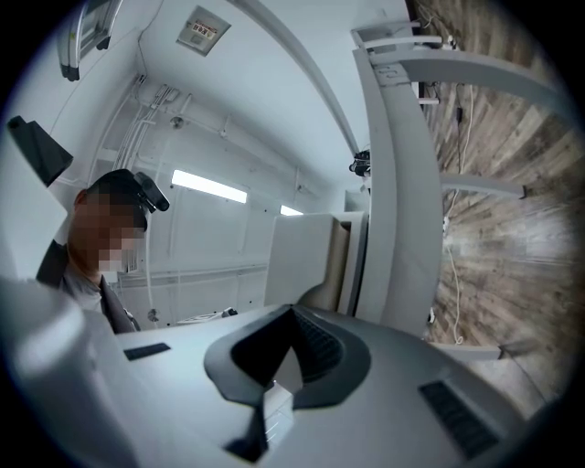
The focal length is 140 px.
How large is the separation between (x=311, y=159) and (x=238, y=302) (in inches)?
158.11

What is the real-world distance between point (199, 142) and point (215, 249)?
200.3cm

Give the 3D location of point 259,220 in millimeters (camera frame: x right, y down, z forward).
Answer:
(-842, -381, 3286)

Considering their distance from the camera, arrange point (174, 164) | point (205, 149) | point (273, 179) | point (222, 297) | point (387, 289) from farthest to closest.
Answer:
point (273, 179)
point (222, 297)
point (205, 149)
point (174, 164)
point (387, 289)

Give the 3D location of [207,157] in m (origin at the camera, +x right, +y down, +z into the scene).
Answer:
(-1.527, -1.404, 2.032)

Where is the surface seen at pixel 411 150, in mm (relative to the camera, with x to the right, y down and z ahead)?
(121, -88, 102)

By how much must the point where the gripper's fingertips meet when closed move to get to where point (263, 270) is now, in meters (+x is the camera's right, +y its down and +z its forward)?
(-0.795, 0.847, 3.473)

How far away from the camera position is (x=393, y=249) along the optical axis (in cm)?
10.4

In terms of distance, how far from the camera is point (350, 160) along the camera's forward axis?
117.97 inches

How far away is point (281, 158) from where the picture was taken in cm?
322.7

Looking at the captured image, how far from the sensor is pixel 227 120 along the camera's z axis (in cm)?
185.1

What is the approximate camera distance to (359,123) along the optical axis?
6.354ft

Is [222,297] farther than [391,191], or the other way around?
[222,297]

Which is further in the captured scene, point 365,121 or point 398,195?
point 365,121

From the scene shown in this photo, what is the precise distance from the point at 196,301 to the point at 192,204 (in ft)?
6.149

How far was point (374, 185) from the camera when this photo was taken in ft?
0.372

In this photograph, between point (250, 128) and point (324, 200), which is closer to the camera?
point (250, 128)

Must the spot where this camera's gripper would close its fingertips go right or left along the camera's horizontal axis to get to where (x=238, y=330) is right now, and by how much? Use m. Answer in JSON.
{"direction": "left", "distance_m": 0.024}

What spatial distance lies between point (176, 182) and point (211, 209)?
3.270 ft

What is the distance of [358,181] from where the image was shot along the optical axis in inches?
156.52

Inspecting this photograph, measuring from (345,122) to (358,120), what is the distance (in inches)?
9.32

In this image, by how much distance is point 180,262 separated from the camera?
1.984 m

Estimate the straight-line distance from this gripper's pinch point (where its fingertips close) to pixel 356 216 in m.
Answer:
0.103

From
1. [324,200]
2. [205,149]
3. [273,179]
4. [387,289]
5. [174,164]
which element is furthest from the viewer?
[324,200]

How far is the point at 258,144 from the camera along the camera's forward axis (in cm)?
261.7

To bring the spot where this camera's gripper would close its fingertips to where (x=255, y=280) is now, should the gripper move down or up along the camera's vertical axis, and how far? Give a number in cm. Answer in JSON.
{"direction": "down", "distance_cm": 110.3}

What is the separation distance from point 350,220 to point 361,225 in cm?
1.2
